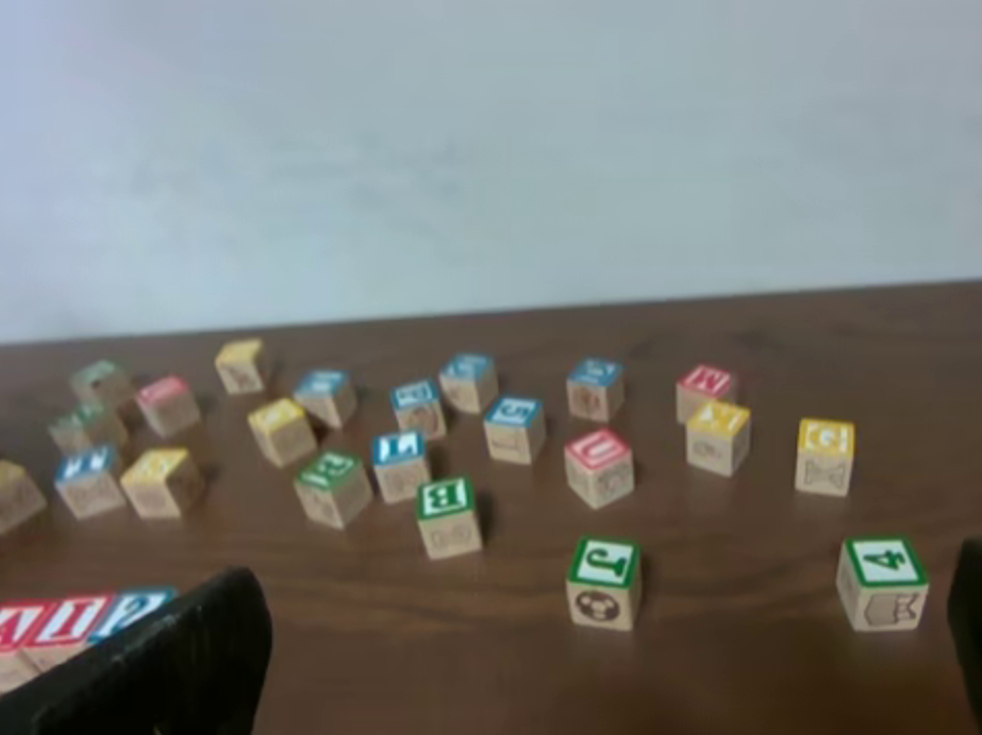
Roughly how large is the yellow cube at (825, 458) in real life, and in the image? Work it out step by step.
Physical span ≈ 4.1 cm
Opposite edges: (823, 492), (828, 422)
Span in the image = √((828 - 823)² + (492 - 422)²) = 70 px
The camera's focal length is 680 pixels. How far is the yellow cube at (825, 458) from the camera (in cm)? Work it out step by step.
Depth = focal length × physical span / span in the image = 680 × 4.1 / 70 = 39.8 cm
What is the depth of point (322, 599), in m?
0.355
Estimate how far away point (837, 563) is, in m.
0.346
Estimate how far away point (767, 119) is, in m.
0.540
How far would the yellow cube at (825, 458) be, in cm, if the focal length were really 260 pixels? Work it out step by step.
Depth = focal length × physical span / span in the image = 260 × 4.1 / 70 = 15.2 cm
